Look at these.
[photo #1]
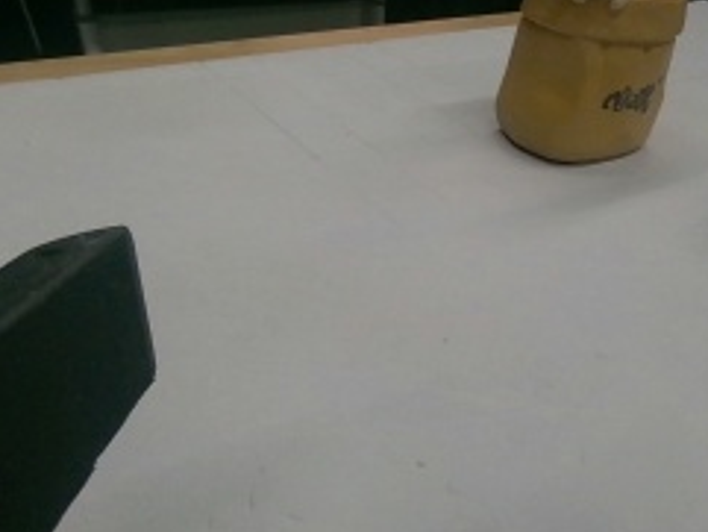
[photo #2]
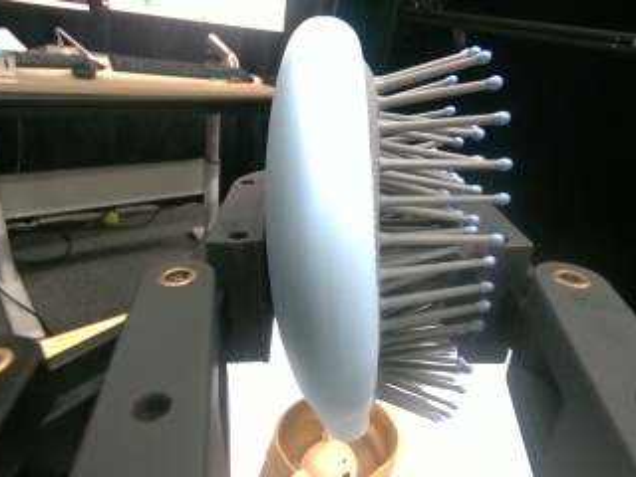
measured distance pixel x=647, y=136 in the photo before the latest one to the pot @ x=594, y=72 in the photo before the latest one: 6.4 cm
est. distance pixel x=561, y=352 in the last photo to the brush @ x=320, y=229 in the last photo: 4.1 cm
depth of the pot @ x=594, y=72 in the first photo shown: 27.9 cm
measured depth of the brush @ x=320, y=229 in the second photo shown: 6.7 cm
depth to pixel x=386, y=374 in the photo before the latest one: 18.7 cm
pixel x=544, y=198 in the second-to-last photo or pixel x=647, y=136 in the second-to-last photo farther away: pixel x=647, y=136 in the second-to-last photo
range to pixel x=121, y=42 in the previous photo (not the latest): 164.1 cm
